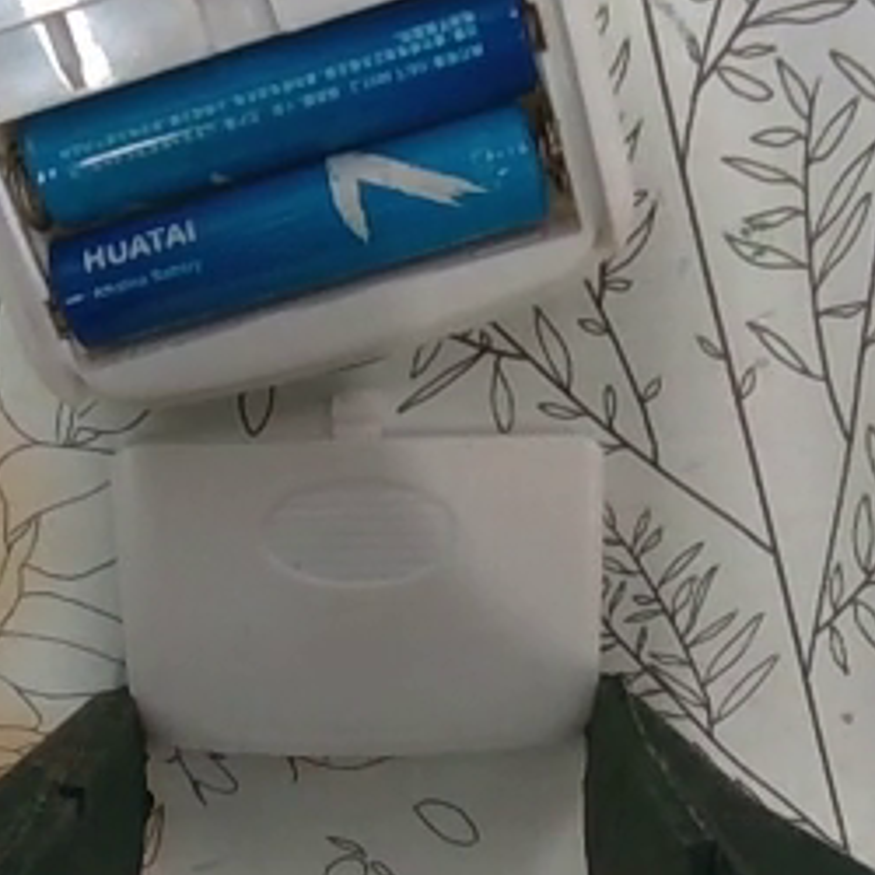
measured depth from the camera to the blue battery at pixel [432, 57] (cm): 10.9
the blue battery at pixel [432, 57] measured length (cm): 4.5
